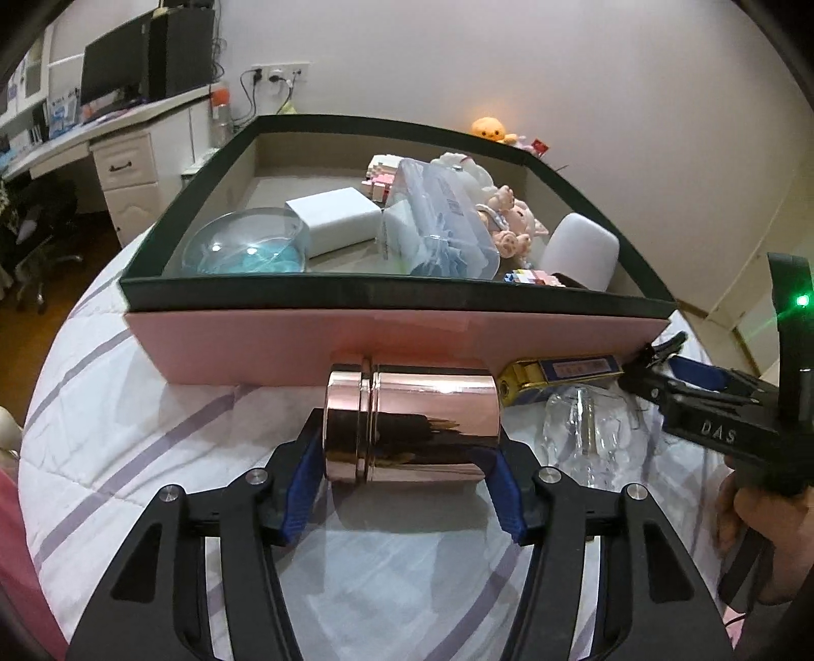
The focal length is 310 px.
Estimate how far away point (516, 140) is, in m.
0.976
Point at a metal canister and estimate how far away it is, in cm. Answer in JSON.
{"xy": [394, 423], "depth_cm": 8.8}
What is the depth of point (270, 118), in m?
0.214
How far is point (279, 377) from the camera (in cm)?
11.9
